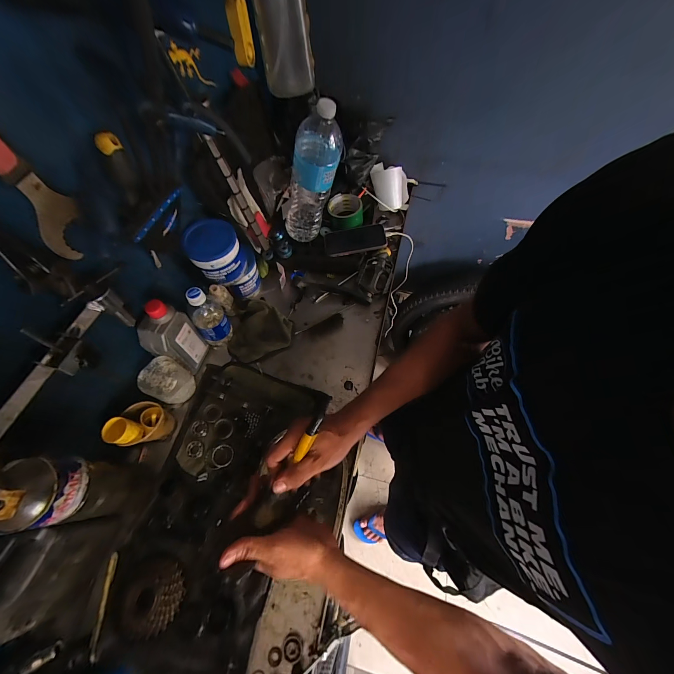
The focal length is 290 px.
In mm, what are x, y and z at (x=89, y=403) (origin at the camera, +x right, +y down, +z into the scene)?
(-394, 106, 454)

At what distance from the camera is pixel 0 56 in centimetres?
28.2

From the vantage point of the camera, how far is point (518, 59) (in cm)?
63.8

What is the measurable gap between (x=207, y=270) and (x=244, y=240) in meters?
0.13

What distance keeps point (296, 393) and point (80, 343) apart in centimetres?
35.3

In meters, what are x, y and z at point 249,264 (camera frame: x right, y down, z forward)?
(-0.198, -0.164, 0.648)

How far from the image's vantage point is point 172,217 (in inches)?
18.96

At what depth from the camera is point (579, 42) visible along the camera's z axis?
2.160 ft

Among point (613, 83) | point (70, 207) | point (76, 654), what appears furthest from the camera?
point (613, 83)

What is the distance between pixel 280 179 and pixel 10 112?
58.3cm

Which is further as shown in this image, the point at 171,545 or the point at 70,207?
the point at 171,545

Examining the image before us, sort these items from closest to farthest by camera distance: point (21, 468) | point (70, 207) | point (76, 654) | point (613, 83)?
point (21, 468), point (70, 207), point (76, 654), point (613, 83)

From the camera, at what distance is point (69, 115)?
341mm

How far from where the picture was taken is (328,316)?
0.70 meters

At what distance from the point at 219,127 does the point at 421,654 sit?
716mm

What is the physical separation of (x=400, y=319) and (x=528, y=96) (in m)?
0.78

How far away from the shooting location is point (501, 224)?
980 millimetres

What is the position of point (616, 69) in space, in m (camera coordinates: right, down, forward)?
(0.698, -0.668, 0.713)

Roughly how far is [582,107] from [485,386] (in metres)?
0.97

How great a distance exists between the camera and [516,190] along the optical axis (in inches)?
36.60

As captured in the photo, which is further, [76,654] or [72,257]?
[76,654]

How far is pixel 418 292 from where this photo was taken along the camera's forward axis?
1273 mm
